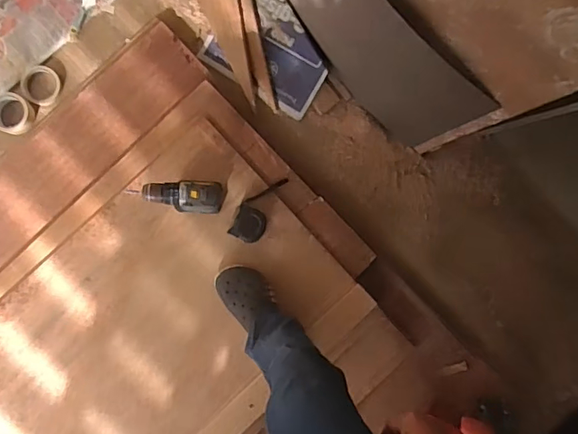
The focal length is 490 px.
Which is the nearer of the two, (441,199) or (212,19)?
(212,19)

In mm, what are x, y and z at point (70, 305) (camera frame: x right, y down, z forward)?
(-544, 221, 1193)

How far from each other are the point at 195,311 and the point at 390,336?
503mm

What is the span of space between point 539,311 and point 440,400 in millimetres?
368

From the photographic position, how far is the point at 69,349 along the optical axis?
47.21 inches

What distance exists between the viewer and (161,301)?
124.1 centimetres

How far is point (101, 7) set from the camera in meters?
1.209

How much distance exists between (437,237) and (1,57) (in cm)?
122.2

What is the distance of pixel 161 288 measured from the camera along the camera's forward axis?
4.070 ft

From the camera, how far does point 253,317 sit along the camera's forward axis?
117.6 cm

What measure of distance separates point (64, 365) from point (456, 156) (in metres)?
1.147

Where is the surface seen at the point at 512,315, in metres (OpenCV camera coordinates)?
(0.610, 0.270, 1.414)

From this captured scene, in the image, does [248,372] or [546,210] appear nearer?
[248,372]

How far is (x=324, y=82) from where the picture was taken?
1.291 meters

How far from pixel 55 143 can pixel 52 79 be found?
161mm

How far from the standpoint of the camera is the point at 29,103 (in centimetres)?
118.2

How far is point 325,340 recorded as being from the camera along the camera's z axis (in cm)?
127.0

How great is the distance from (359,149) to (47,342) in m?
0.934

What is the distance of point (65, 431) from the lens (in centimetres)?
120.3

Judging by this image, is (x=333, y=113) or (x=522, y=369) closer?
(x=333, y=113)

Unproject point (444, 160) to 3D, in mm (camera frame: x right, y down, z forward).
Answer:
(412, -150, 1354)
